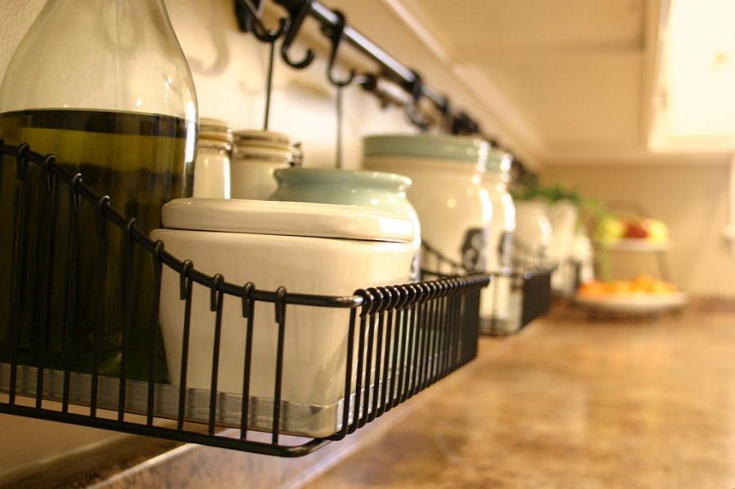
nearer item, the teal ceramic lid @ (x=428, y=147) vs the white ceramic canister @ (x=271, y=267) = The white ceramic canister.
sensor-to-jar with blue-green lid @ (x=350, y=194) distance = 73.2 centimetres.
est. distance the jar with blue-green lid @ (x=350, y=194) to the ceramic lid @ (x=286, y=220) = 15.2 centimetres.
estimated depth of the ceramic lid @ (x=286, y=220) = 58.4 centimetres.
distance the teal ceramic lid @ (x=428, y=147) to the white ceramic canister @ (x=271, y=267) = 44.4 centimetres.
proximity winner point (x=431, y=144) vs point (x=160, y=144) = Point (x=160, y=144).
depth to point (x=357, y=282) = 59.4 centimetres.
point (x=126, y=64) depth = 61.3 centimetres.
